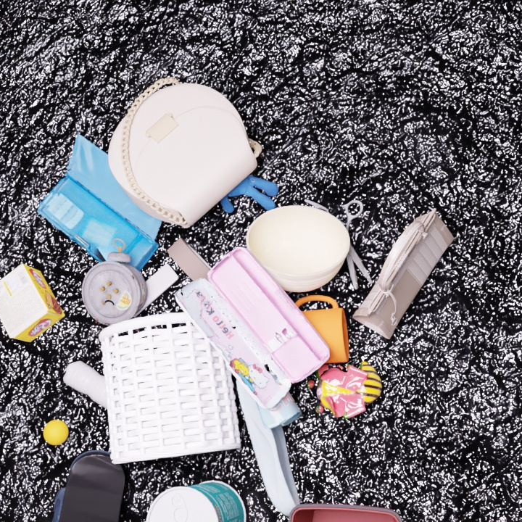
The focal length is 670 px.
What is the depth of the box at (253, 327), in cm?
90.3
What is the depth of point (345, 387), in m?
0.93
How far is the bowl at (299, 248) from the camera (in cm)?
99.7
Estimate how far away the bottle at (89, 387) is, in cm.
107.3
